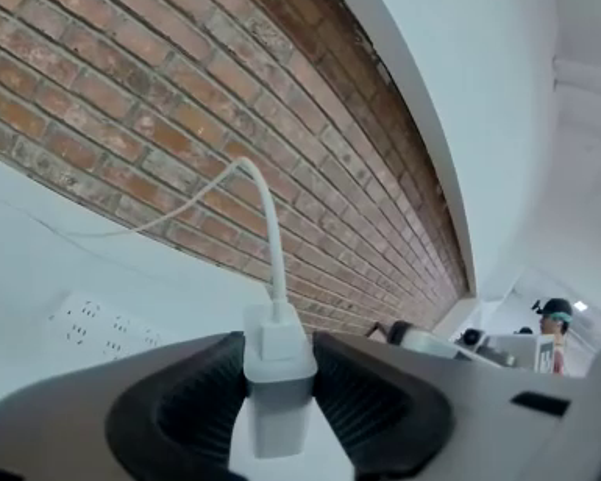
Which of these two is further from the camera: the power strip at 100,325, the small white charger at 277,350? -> The power strip.
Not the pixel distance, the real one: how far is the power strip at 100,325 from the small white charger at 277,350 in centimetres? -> 27.9 cm.
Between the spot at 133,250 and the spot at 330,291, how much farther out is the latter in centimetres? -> 53.0 cm.
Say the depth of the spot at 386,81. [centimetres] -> 56.5 cm.
